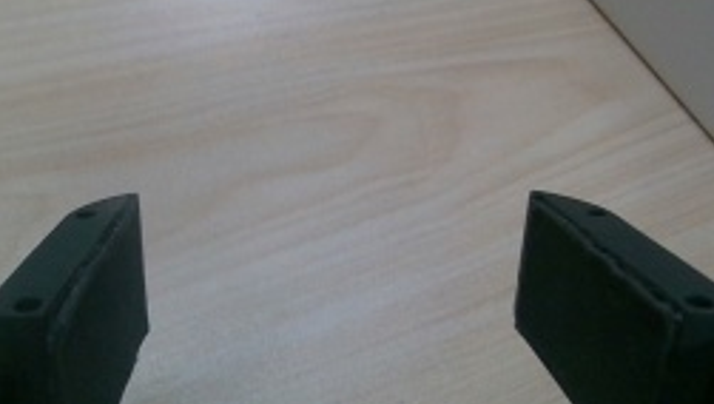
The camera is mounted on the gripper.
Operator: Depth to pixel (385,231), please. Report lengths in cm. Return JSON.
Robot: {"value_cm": 17.0}
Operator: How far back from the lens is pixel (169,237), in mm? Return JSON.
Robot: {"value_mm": 152}
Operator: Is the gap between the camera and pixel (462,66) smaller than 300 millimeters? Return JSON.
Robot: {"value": true}
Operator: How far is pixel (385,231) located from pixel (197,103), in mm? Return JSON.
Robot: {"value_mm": 65}
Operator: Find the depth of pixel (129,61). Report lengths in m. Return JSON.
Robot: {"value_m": 0.177}
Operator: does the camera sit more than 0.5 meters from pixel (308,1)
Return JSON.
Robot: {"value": false}
